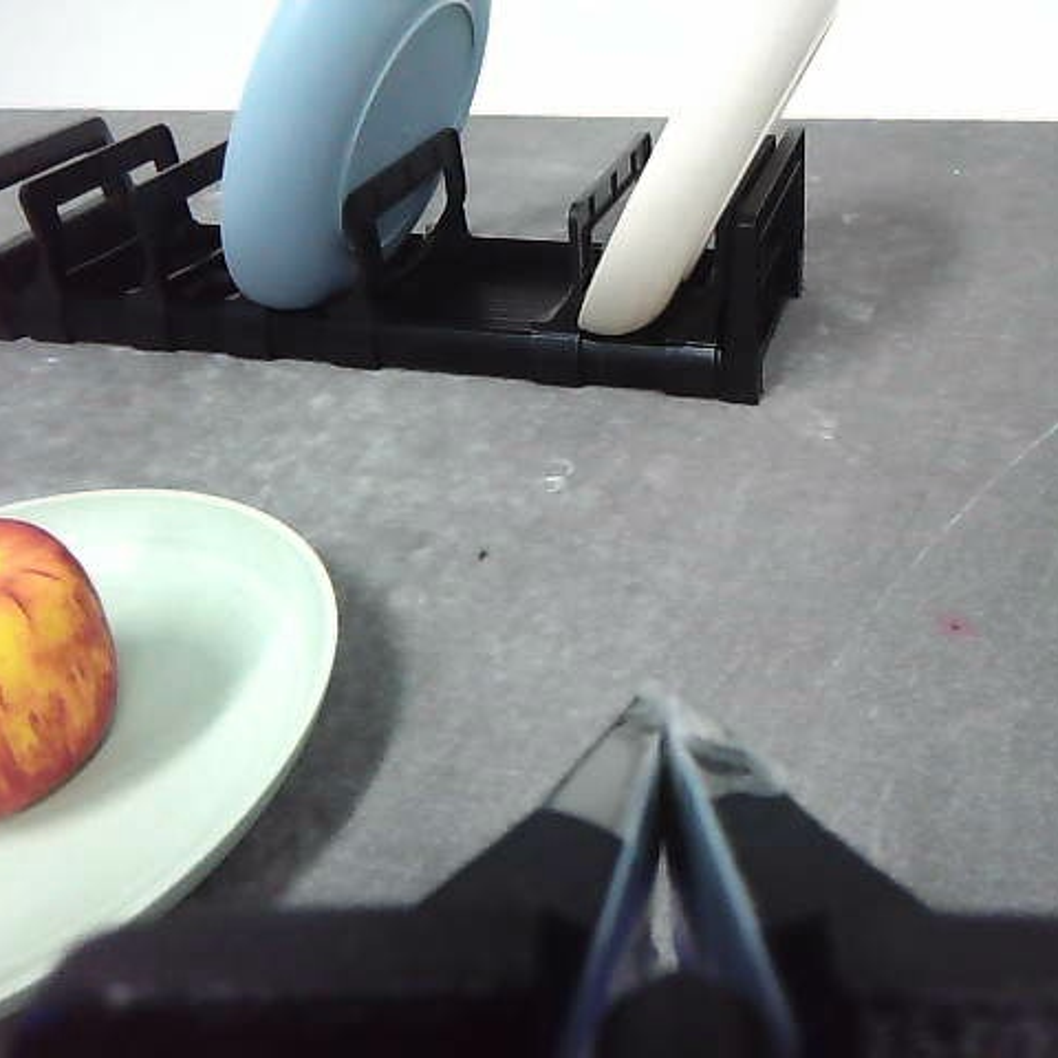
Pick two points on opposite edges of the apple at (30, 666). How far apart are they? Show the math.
Physical size ~ 7.2 cm
Edges: (30, 523), (30, 805)
Size in pixels = 805 - 523 = 282 px
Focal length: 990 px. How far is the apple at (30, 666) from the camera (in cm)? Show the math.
Depth = focal length * physical size / size in pixels = 990 * 7.2 / 282 = 25.3 cm
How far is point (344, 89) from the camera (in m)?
0.371
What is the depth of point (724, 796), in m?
0.099
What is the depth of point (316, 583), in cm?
30.1
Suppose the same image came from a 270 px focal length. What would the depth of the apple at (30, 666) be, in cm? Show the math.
Depth = focal length * physical size / size in pixels = 270 * 7.2 / 282 = 6.9 cm
